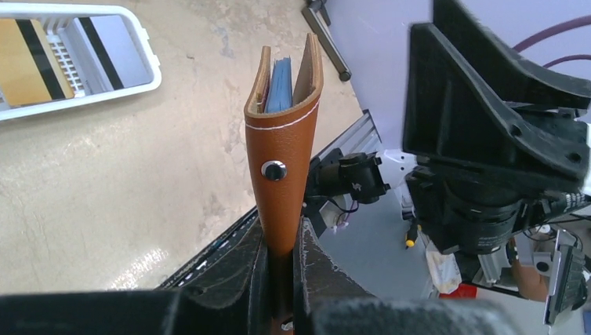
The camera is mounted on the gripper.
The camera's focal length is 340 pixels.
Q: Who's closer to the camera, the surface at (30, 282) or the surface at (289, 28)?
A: the surface at (30, 282)
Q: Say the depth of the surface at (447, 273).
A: 952 mm
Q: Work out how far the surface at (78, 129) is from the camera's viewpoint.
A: 391 mm
